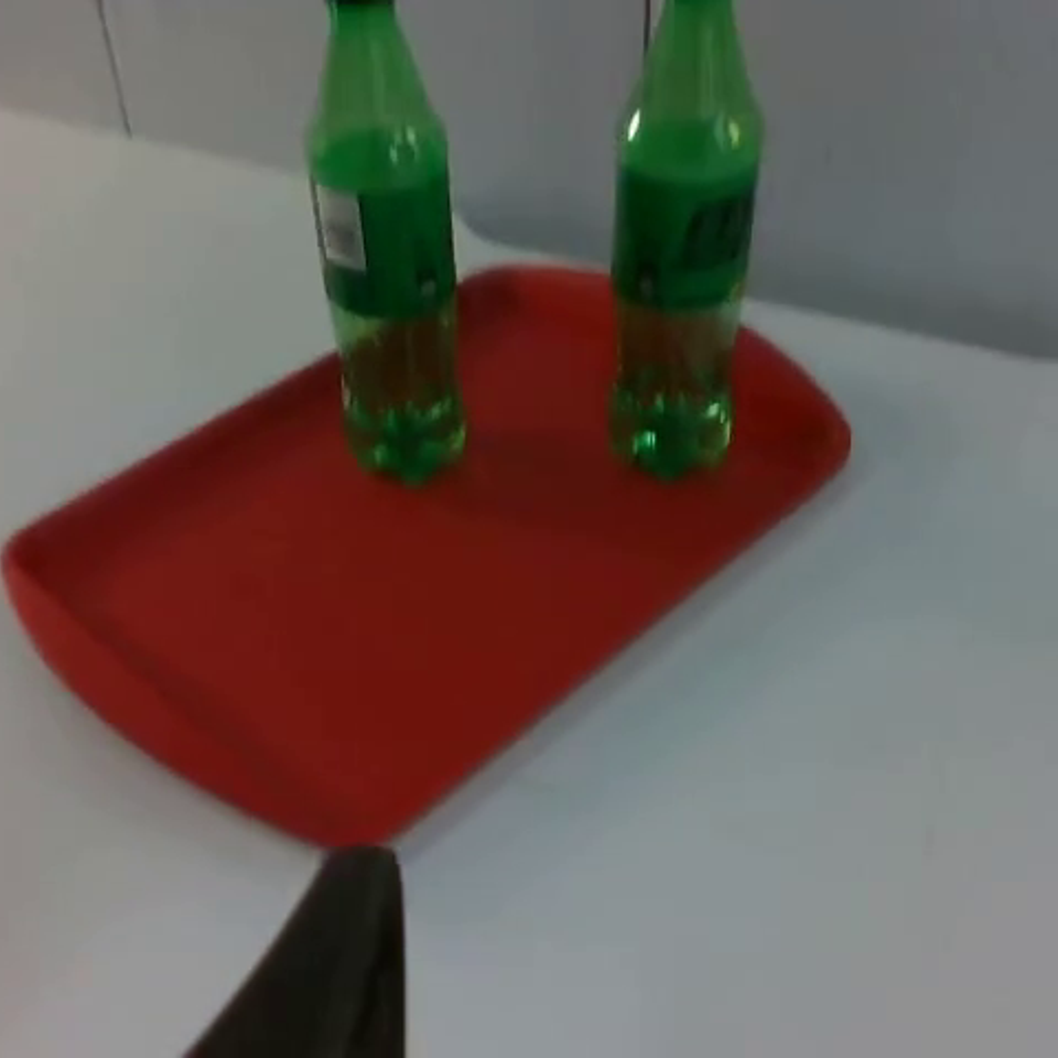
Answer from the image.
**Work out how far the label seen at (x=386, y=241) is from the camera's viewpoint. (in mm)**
~576 millimetres

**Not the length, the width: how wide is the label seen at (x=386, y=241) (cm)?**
~5.6 centimetres

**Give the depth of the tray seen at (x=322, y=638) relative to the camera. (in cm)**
~59.3 centimetres

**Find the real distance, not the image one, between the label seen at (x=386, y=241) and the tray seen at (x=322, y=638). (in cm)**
~17.4 centimetres

